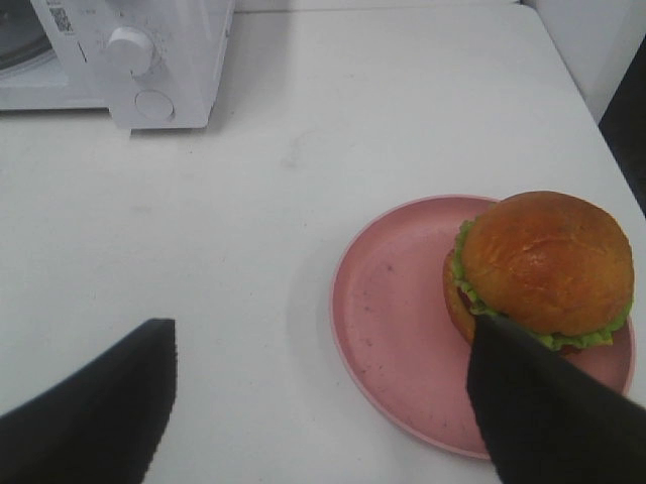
Of point (239, 264) and point (280, 141), the camera is farther from point (280, 141).
Relative to the camera, point (117, 322) is deeper than point (335, 462) by 7.1cm.
Depth-wise, point (263, 22) exceeds point (168, 354) by 54.6cm.
Point (96, 79) is at a depth of 46.8cm.
